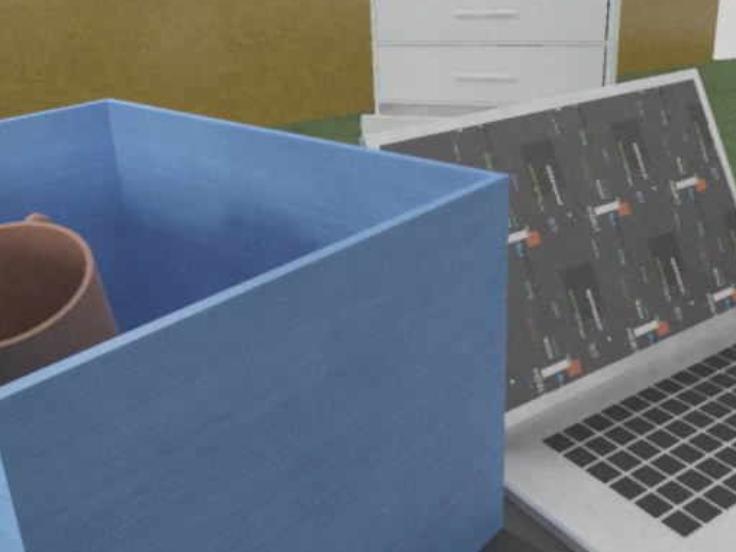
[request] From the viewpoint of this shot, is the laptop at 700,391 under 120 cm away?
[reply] yep
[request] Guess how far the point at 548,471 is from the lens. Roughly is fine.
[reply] approx. 51 cm
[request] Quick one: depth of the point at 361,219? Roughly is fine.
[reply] approx. 47 cm
